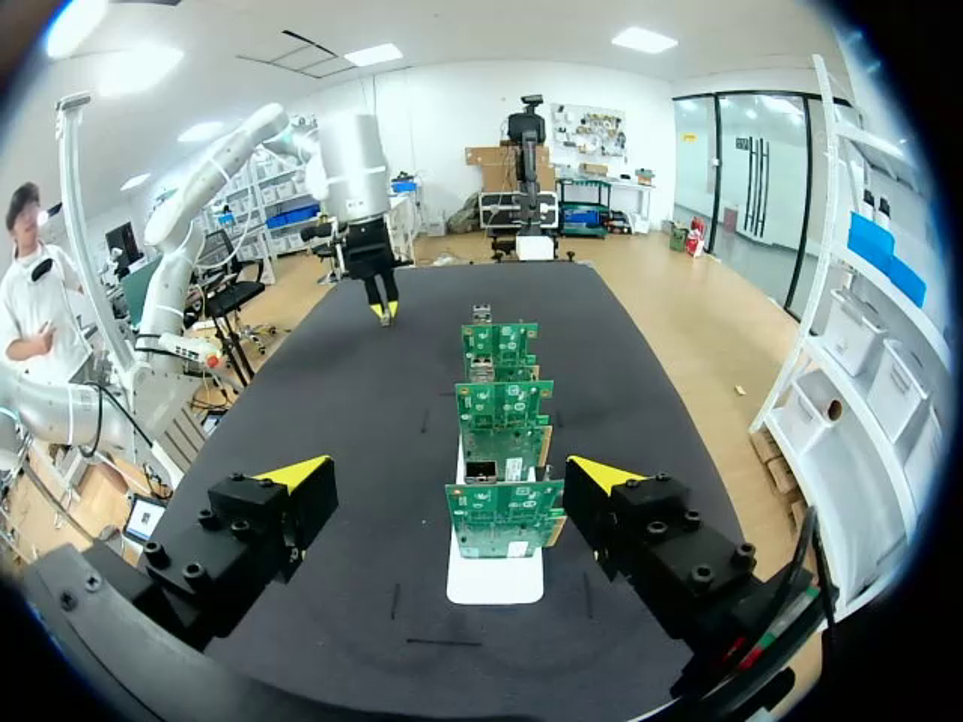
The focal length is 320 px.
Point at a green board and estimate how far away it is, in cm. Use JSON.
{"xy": [497, 405], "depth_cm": 21.6}
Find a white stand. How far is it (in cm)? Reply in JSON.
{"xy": [476, 579], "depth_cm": 21.3}
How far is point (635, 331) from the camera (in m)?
0.504
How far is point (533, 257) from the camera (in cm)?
231.5
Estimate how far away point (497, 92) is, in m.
2.747
